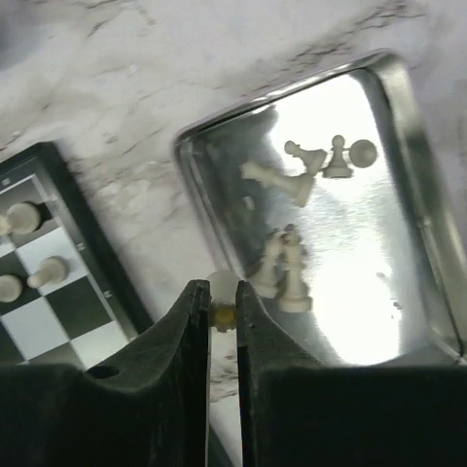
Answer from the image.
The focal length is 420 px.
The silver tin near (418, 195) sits 9.4 inches from the camera.
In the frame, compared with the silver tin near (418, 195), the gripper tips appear lower.
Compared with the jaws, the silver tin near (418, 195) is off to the right.
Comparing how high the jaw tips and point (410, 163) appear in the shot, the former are lower.
